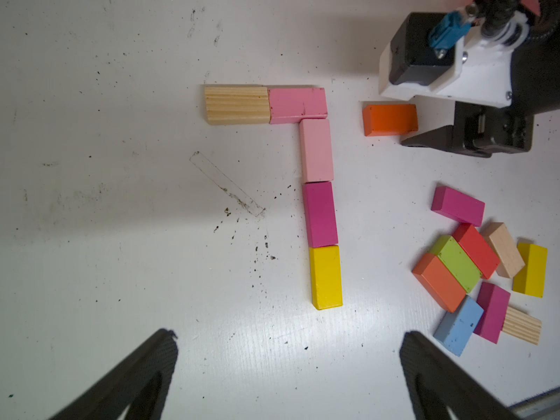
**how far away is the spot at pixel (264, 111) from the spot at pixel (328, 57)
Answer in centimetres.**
10.3

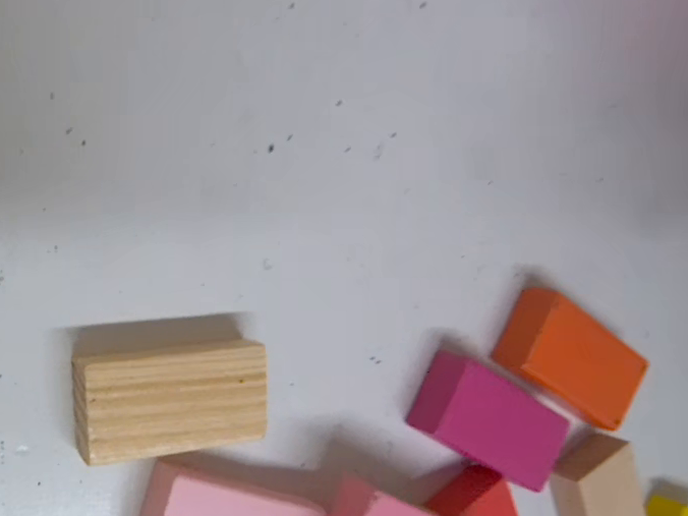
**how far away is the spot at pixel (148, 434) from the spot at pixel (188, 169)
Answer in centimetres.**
7.6

